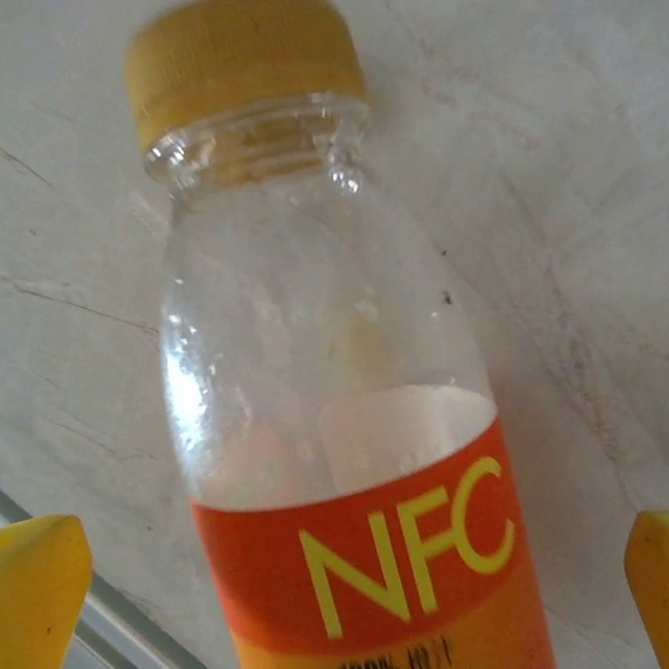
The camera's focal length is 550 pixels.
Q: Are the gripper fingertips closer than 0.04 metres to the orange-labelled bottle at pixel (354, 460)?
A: yes
